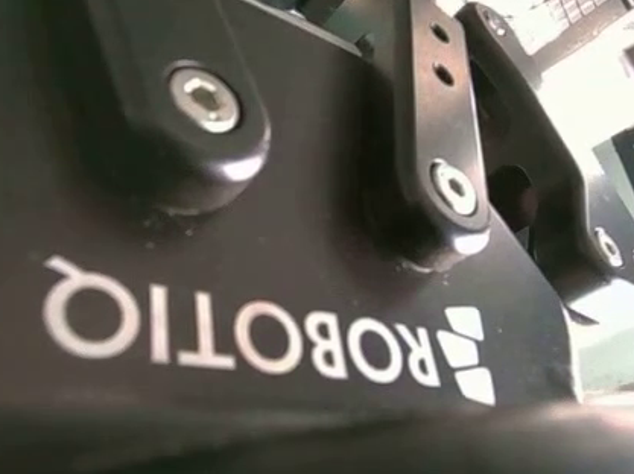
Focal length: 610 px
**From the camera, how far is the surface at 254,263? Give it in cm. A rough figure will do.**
Roughly 7 centimetres.

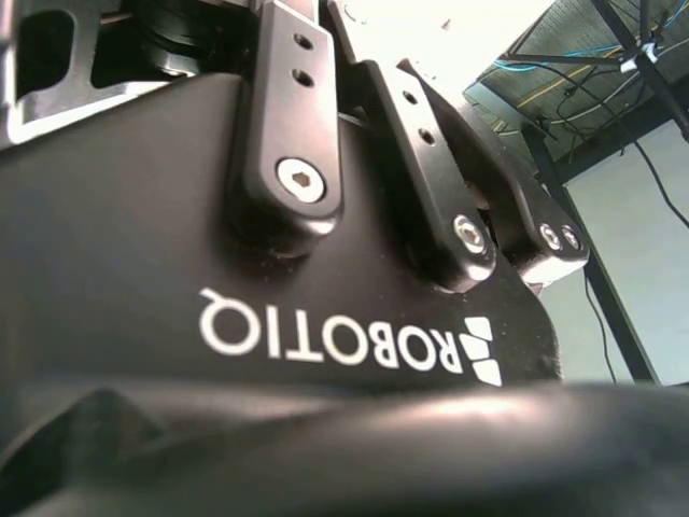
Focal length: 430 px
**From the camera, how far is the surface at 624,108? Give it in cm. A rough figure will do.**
Roughly 125 centimetres.

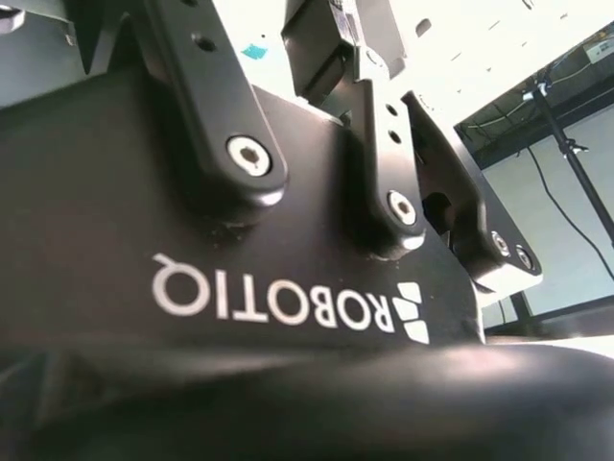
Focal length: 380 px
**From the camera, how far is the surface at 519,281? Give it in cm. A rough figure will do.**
Roughly 12 centimetres.

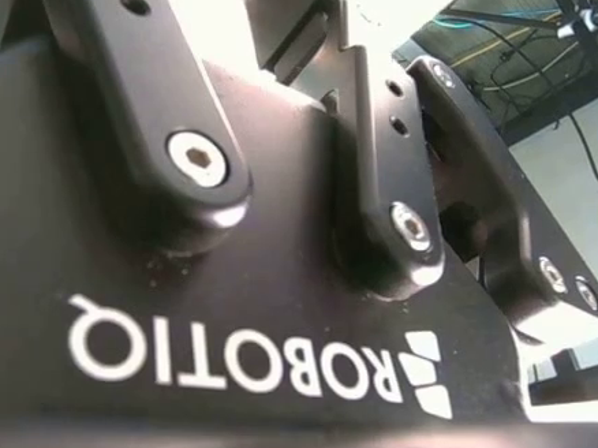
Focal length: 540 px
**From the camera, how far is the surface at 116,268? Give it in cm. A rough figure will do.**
Roughly 8 centimetres.

